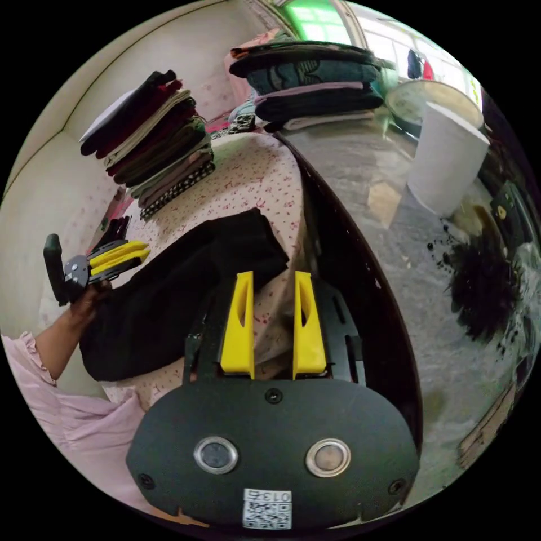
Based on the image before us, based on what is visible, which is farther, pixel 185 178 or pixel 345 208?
pixel 185 178

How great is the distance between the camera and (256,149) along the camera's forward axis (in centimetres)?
39.0

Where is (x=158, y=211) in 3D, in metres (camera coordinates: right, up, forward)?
(-0.401, 0.222, 0.450)

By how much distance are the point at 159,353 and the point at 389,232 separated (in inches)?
15.85

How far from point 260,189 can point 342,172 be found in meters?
0.168

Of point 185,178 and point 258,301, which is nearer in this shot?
point 258,301

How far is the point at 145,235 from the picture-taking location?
423 mm

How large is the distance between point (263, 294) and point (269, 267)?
42mm

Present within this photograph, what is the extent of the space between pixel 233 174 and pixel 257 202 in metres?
0.163

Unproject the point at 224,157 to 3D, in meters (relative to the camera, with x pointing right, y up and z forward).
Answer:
(-0.160, 0.394, 0.435)

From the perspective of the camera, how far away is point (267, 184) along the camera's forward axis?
1.000 ft

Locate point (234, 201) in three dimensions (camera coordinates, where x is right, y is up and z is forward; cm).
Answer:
(-8.0, 15.8, 31.6)

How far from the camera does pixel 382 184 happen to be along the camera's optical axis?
0.188 metres

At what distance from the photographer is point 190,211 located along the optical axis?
0.365 meters

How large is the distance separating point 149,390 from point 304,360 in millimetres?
383

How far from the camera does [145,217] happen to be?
0.447 meters

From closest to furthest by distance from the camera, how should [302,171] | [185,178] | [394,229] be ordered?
[394,229]
[302,171]
[185,178]

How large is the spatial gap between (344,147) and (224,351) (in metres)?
0.384

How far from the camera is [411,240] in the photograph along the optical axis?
0.150 metres

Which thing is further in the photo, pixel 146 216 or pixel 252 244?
pixel 146 216

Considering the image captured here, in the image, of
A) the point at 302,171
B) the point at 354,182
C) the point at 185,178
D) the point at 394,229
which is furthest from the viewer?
the point at 185,178

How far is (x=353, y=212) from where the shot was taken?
19.1cm

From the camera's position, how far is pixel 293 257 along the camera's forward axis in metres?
0.230
